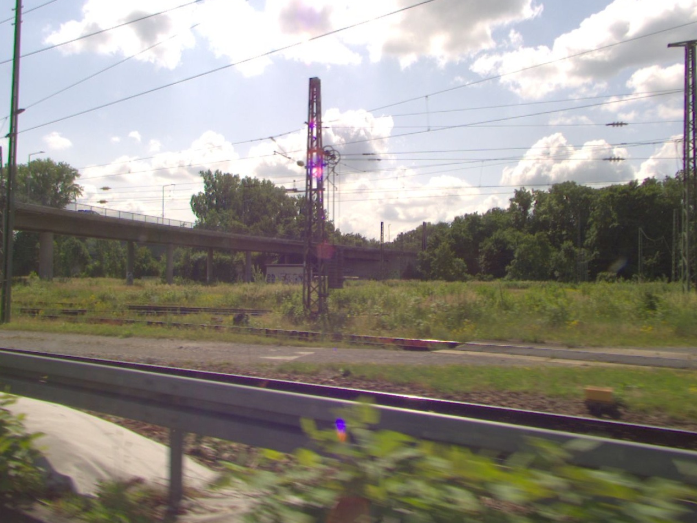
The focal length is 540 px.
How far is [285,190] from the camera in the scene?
24.8 meters

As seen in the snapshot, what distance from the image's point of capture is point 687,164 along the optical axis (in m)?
30.2

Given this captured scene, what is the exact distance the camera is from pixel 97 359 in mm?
10201

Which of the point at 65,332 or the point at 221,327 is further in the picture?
the point at 221,327

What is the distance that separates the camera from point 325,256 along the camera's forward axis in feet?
70.2

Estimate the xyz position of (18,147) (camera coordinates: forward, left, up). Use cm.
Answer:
(1791, 1127, 375)

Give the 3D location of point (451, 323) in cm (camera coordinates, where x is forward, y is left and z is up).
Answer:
(1748, -327, -193)

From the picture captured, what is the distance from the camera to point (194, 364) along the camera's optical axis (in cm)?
1012

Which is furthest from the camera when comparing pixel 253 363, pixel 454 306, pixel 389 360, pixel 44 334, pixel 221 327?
pixel 454 306

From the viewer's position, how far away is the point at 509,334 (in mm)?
15525

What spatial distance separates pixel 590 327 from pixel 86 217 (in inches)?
2290

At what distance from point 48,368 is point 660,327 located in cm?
1551

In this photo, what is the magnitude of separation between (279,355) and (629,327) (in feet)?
35.3

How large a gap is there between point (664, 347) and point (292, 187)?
620 inches

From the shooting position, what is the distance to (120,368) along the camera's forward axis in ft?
32.0

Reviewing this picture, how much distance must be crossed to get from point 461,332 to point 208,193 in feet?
47.9

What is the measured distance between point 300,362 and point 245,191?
648 inches

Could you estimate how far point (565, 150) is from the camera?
2242 centimetres

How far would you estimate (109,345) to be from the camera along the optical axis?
12.4m

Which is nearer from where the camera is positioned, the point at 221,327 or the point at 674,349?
the point at 674,349

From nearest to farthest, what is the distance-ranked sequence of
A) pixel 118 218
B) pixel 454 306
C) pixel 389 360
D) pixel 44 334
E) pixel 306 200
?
pixel 389 360 → pixel 44 334 → pixel 454 306 → pixel 306 200 → pixel 118 218

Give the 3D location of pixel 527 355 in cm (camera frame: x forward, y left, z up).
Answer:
(1215, -395, -200)

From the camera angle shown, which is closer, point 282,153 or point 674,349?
point 674,349
